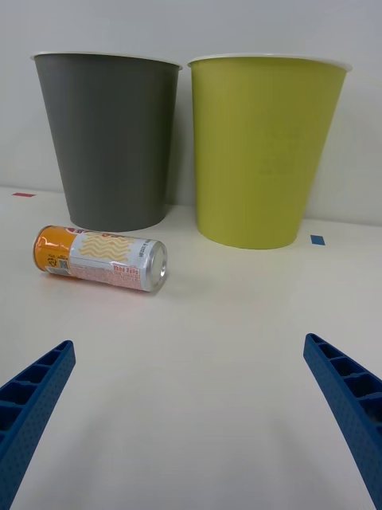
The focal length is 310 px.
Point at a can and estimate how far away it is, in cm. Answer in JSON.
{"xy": [111, 259], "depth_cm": 30.4}
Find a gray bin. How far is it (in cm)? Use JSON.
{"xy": [111, 133], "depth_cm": 40.3}
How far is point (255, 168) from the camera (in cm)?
38.5
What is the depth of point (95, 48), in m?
0.512
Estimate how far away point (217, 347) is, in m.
0.258
